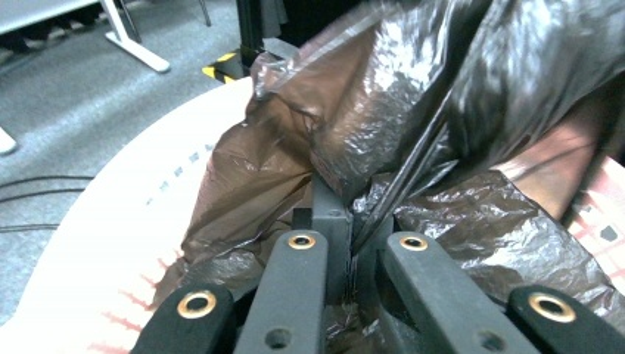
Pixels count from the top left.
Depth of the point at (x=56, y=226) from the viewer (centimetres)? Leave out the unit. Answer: 110.1
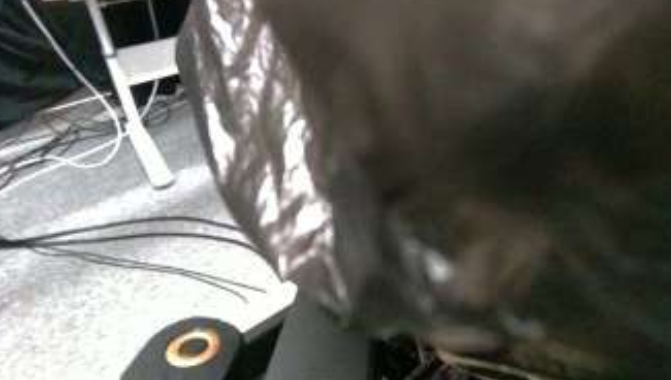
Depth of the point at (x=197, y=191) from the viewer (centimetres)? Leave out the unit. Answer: 171.2
